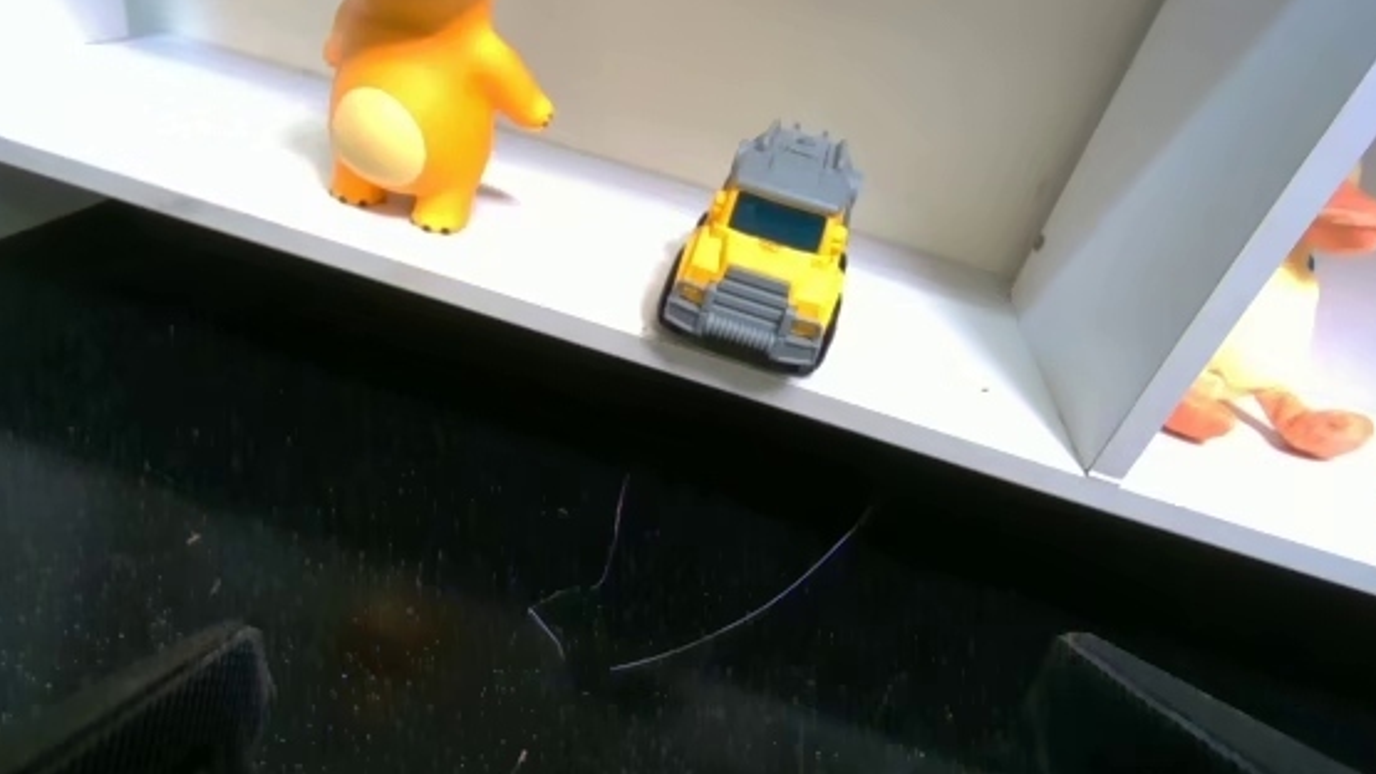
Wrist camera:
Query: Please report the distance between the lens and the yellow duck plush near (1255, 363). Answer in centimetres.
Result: 32.2 centimetres
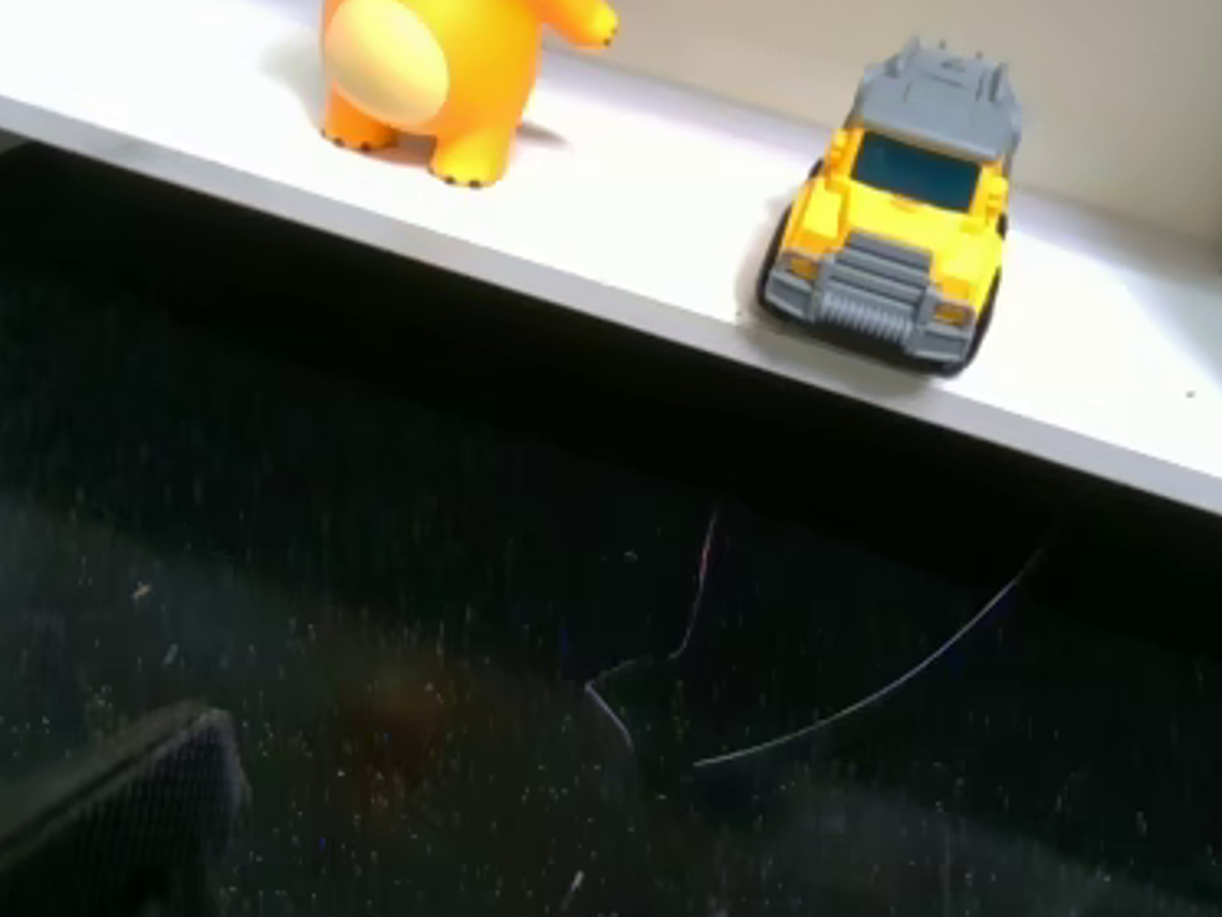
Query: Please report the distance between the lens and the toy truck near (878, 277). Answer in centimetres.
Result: 26.5 centimetres
